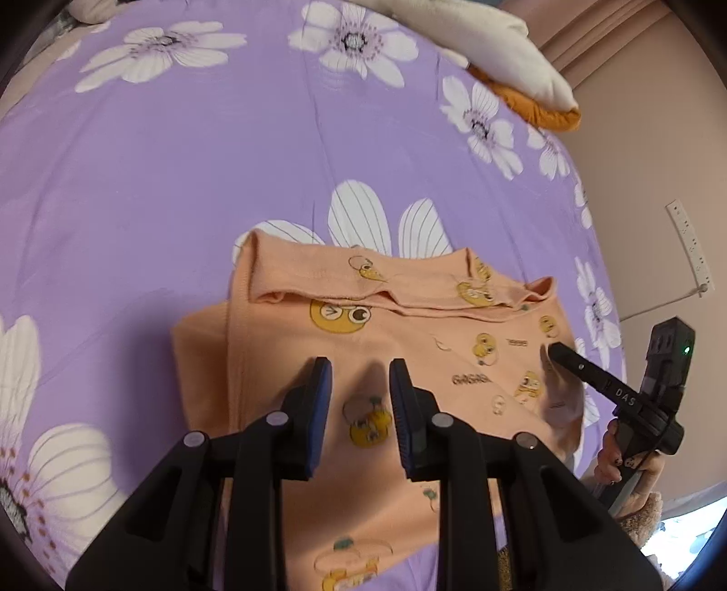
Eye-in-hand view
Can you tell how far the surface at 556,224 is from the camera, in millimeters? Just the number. 484
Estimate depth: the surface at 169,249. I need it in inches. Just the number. 5.2
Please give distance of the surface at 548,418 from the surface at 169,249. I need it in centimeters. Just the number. 33.4
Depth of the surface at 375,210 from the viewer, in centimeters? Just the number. 22.1
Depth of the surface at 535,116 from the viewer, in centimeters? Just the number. 49.8
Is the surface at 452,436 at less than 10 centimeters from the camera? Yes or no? Yes.
